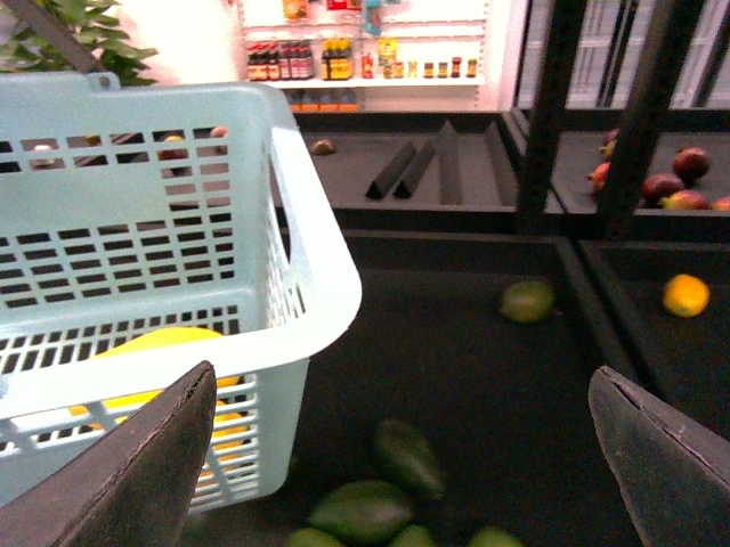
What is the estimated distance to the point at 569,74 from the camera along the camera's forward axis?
0.721m

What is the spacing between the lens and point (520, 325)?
736mm

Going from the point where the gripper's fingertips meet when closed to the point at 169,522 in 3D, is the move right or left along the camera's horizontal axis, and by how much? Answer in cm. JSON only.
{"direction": "left", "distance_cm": 4.3}

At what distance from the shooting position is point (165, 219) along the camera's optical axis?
0.367m

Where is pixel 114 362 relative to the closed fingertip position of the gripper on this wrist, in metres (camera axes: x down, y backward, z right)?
(0.005, -0.047, -0.090)

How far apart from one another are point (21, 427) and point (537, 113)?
0.805 meters

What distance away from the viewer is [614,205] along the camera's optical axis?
824mm

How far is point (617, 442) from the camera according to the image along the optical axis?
0.294 ft

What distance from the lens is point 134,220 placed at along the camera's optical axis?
0.363 meters

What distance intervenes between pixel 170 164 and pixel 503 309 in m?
0.575

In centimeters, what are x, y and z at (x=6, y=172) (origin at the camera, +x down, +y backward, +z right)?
(-7.6, -32.0, -25.6)

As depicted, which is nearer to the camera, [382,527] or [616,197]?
[382,527]

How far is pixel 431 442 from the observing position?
0.541 metres

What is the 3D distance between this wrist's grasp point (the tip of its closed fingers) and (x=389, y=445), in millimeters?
434

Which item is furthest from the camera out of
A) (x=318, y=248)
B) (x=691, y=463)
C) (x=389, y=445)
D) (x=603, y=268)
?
(x=603, y=268)

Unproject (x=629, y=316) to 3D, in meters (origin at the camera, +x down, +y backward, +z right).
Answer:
(0.055, -0.668, 0.390)

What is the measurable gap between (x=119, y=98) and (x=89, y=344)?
0.205m

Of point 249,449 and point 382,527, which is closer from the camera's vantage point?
point 249,449

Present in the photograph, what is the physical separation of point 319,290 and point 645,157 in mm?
790

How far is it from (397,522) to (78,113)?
17.03 inches

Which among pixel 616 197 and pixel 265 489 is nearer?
pixel 265 489

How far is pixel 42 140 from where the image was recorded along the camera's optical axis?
322 millimetres

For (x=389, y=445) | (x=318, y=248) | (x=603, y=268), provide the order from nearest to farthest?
(x=318, y=248)
(x=389, y=445)
(x=603, y=268)

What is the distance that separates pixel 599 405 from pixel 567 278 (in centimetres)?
71.4

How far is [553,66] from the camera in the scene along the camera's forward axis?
0.713 metres

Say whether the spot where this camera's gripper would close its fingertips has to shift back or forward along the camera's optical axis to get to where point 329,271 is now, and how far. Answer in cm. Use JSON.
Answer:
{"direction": "forward", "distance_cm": 9.1}

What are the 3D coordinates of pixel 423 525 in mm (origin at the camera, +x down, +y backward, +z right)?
(247, -451, 58)
